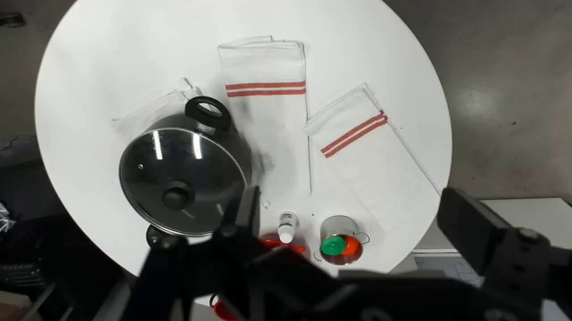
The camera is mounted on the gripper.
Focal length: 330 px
Query: What's farther from the viewpoint: point 284,298 or point 409,243? Reply in plain English.
Result: My answer is point 409,243.
Query: i need the depth for point 447,232
Use cm. No need to be exact. Reply in plain English.
Result: The camera is 15 cm from point 447,232.
Query: Work out how far point 22,43 is from the camera's viewpoint. Use cm. No need to be exact. Reply in plain English.
Result: That's 141 cm.
Query: I'd like to know the distance between point 284,298 and point 110,112. Use cm. No need to be exact. Reply in plain English.
Result: They're about 71 cm apart.
Query: distance camera point 504,56
Use cm. No need to be exact. Reply in plain English.
Result: Roughly 134 cm.
Query: the depth at point 110,112, in cm? No need to be exact. Reply in plain English.
Result: 68 cm.
Query: How far is point 448,51 from me, looking through this camera, in cm? No need to be exact. Reply in plain English.
Result: It's roughly 134 cm from the lens.
